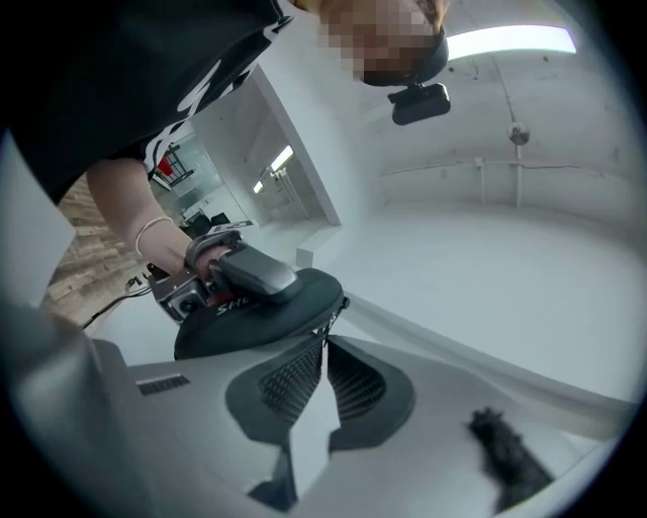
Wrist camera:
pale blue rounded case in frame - False
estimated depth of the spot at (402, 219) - 1.67 metres
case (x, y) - (253, 318)
